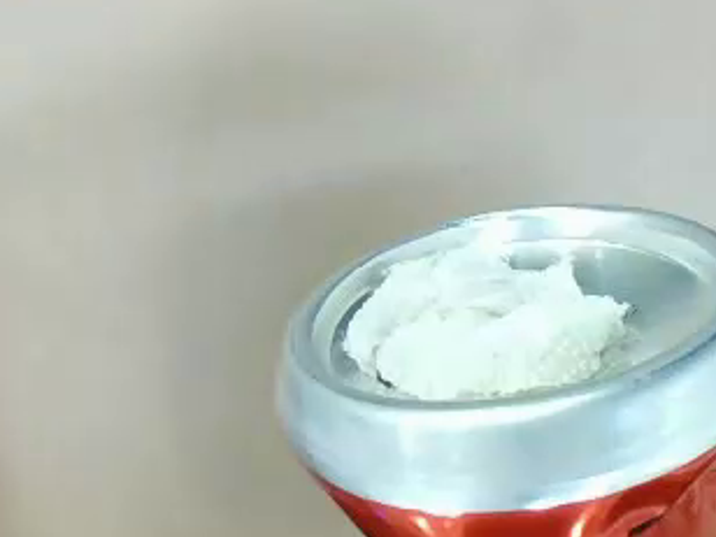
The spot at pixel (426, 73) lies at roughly 0.189 m from the camera.
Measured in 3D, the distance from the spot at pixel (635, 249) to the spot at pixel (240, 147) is 0.107 m.
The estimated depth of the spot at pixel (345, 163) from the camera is 0.193 m.
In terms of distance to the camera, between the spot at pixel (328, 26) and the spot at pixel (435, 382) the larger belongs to the spot at pixel (328, 26).
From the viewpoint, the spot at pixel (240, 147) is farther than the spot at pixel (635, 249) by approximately 0.079 m.
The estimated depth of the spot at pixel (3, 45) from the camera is 0.195 m.
